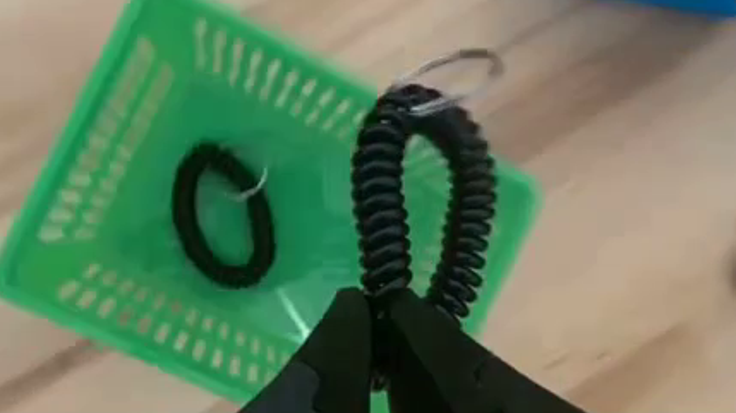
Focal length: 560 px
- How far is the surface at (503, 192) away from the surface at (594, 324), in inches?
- 4.4 inches
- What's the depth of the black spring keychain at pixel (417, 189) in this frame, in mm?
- 246 millimetres
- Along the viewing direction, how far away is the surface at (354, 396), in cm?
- 6.4 centimetres
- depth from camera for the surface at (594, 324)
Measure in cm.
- 27.1 centimetres
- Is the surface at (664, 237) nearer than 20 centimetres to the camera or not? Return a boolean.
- False
